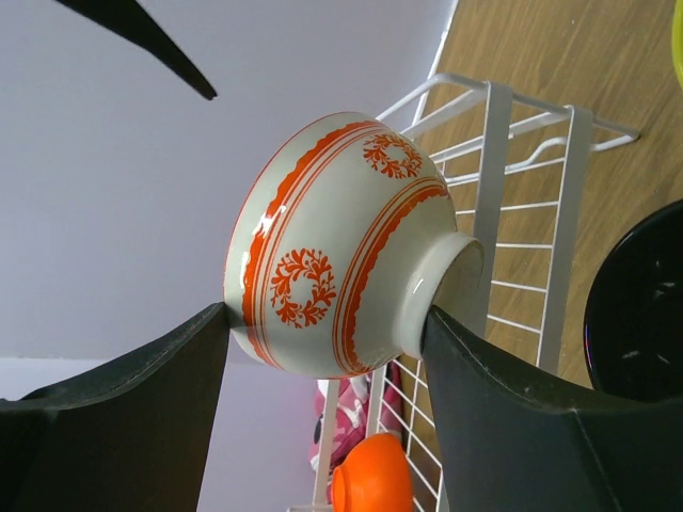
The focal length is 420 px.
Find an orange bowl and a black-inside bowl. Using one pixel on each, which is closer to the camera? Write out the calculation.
Orange bowl: at (370, 482), depth ≈ 38.9 cm
Black-inside bowl: at (634, 308), depth ≈ 19.5 cm
Compare the depths: 19.5 < 38.9
Closer to the camera: black-inside bowl
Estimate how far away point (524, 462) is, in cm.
6.4
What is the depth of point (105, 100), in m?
0.531
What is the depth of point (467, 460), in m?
0.094
